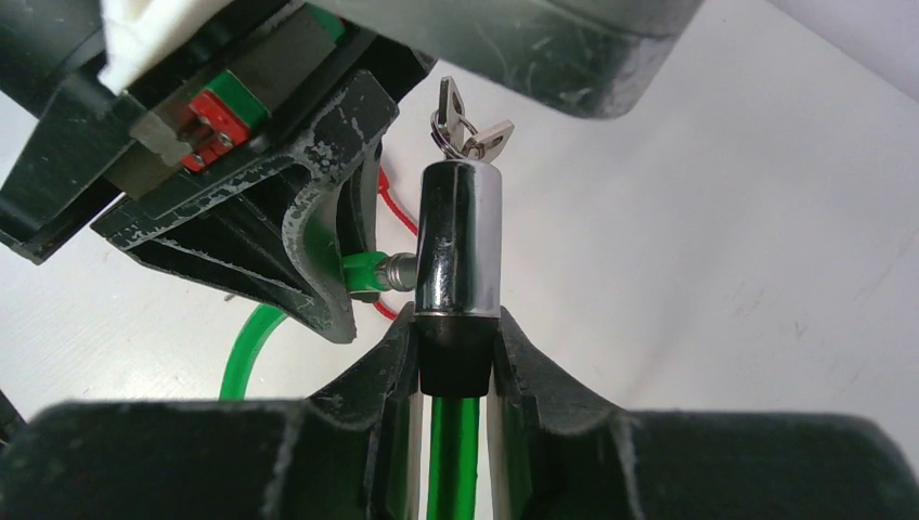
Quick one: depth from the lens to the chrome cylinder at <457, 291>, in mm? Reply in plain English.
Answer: The distance from the camera to the chrome cylinder at <457, 291> is 113 millimetres.
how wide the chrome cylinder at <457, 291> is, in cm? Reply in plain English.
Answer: The chrome cylinder at <457, 291> is approximately 2.0 centimetres in width.
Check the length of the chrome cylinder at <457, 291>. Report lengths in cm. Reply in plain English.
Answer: The length of the chrome cylinder at <457, 291> is about 3.9 centimetres.
